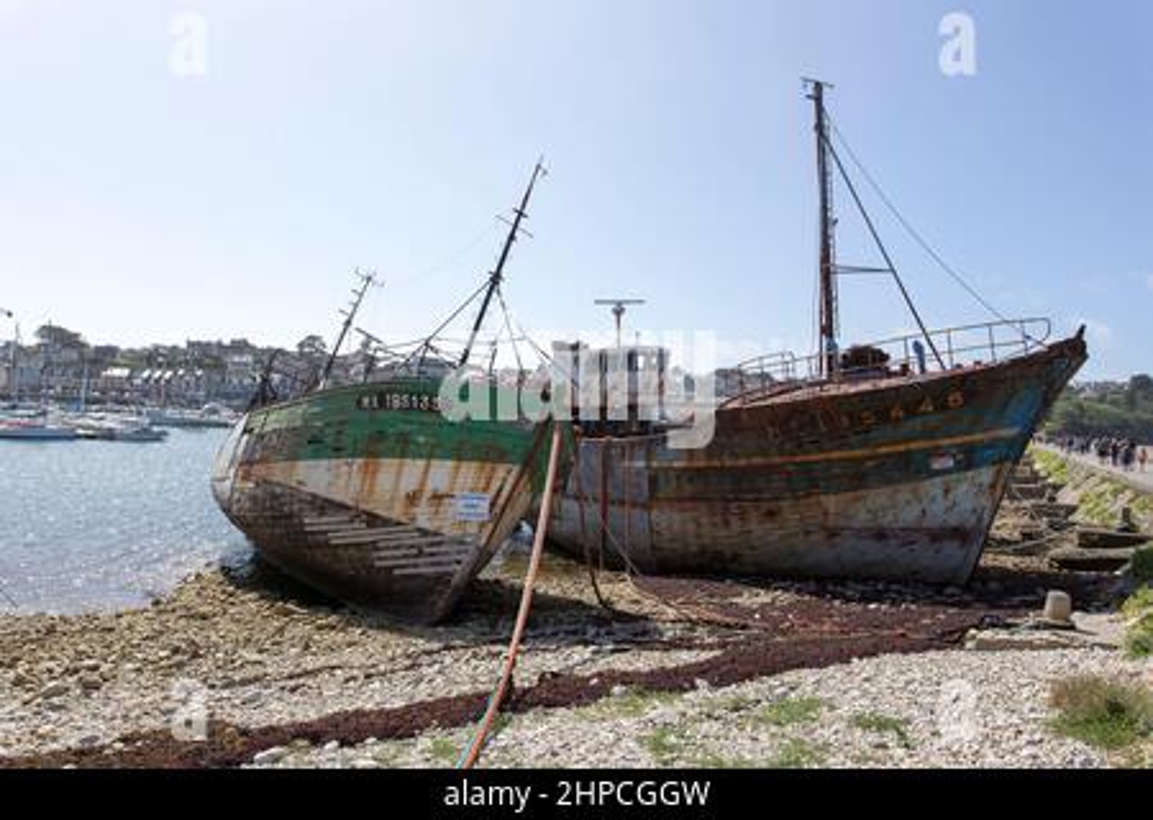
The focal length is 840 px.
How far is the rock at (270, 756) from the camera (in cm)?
734.8
